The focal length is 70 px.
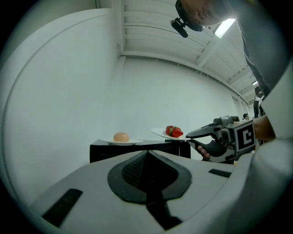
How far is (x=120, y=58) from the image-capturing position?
122.4 cm

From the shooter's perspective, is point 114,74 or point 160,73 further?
point 160,73

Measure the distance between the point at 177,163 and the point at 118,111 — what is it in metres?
1.059

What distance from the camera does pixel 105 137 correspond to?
32.52 inches

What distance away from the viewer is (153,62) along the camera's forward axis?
1.369m

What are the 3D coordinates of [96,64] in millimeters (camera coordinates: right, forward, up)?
(-592, 576, 603)

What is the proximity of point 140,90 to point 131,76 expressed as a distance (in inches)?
14.98

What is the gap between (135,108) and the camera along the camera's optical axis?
1.060 metres

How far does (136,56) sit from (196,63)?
5.268 feet

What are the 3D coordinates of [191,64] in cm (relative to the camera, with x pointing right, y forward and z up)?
(112.4, 132.6, 133.8)

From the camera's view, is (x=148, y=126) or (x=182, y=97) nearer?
(x=148, y=126)

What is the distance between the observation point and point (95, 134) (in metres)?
0.689

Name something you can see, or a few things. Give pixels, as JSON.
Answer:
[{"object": "strip light", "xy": [225, 27]}]

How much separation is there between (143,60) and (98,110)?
4.855 feet

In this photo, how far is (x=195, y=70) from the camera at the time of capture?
1543 millimetres

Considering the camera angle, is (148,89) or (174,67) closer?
(148,89)

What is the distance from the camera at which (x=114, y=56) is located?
3.246ft

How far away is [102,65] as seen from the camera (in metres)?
0.686
